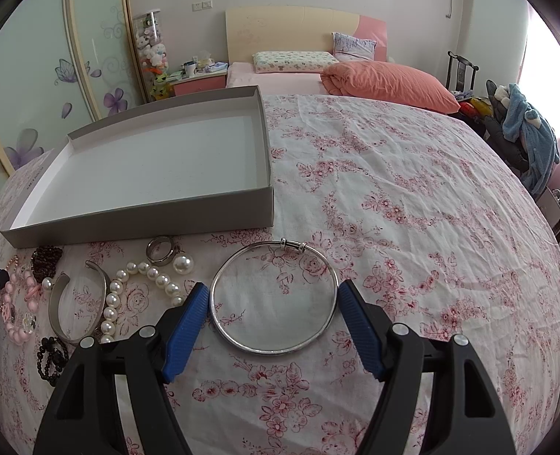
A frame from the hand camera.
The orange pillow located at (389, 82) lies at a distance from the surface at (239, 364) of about 117.9 centimeters.
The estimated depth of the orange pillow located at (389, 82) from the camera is 82.3 centimeters.
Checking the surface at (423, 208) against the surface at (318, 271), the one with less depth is the surface at (318, 271).
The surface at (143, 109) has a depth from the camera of 24.4 centimeters.
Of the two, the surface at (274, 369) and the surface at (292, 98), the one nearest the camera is the surface at (274, 369).
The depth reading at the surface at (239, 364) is 9.9 centimeters.
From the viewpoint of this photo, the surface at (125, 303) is 11.4 centimeters away.
